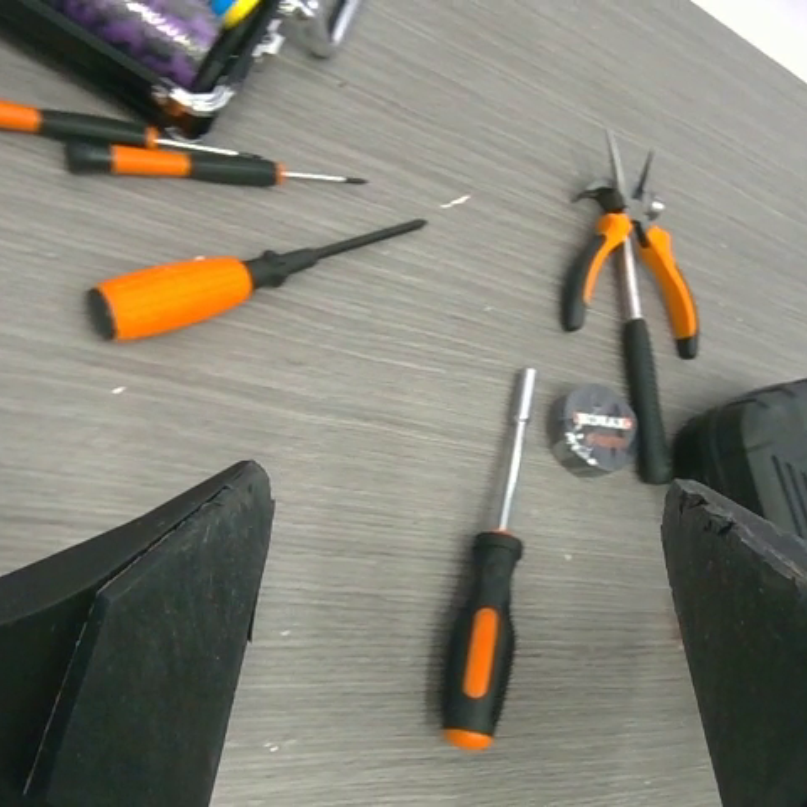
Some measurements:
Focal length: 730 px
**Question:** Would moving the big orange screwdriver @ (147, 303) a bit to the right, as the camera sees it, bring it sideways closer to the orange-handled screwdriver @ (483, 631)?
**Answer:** yes

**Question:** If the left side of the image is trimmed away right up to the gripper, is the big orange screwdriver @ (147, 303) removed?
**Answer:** yes

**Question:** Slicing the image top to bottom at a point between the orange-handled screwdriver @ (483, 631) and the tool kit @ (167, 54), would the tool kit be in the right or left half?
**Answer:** left

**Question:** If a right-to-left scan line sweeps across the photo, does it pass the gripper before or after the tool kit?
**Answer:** before

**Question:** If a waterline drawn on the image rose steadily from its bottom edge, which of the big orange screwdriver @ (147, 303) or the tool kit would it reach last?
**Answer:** the tool kit

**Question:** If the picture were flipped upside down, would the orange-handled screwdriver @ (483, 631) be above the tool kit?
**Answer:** yes

